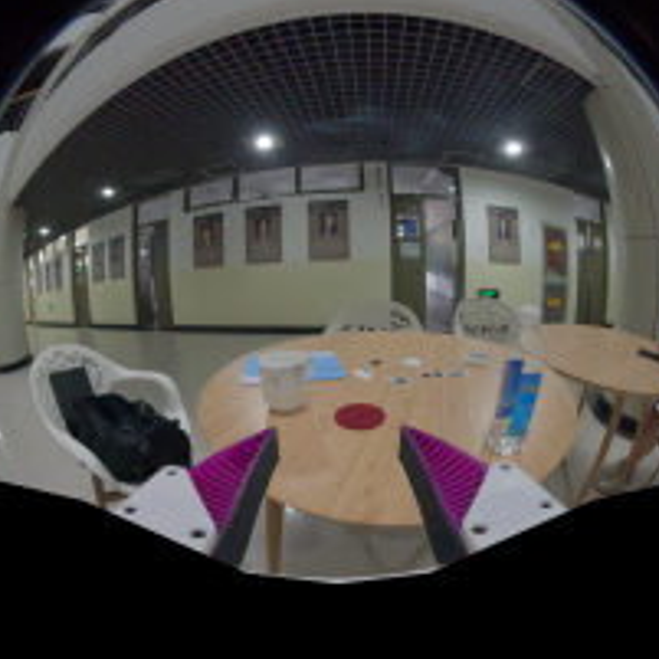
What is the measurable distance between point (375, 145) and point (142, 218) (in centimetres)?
442.7

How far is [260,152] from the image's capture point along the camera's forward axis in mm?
3102

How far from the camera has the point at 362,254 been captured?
4.134 metres

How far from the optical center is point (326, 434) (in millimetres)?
445

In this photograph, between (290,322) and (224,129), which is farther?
(290,322)

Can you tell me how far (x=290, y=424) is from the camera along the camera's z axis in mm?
475

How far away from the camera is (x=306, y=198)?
4024 mm

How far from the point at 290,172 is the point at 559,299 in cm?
508.8

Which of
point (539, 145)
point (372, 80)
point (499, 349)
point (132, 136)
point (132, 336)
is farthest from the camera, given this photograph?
point (132, 336)

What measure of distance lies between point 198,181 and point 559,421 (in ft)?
16.929

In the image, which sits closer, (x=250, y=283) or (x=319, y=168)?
(x=319, y=168)

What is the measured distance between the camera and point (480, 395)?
0.534 m

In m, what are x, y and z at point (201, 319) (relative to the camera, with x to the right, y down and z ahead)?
(-2.249, -0.165, 4.702)

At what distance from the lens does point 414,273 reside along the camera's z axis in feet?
13.638

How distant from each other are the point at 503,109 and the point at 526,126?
1.519 feet

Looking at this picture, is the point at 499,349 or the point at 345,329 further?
the point at 345,329

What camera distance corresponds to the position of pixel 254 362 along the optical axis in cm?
80.5

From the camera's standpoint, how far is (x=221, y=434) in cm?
43.5

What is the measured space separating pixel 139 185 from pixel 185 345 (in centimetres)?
274.1

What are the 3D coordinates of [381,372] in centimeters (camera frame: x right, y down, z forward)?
(13.1, 10.7, 70.6)

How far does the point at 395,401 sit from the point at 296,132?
3.146m

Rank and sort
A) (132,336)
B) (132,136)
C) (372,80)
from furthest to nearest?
1. (132,336)
2. (132,136)
3. (372,80)

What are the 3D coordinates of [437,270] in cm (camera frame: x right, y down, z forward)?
(165.5, -90.2, 412.3)
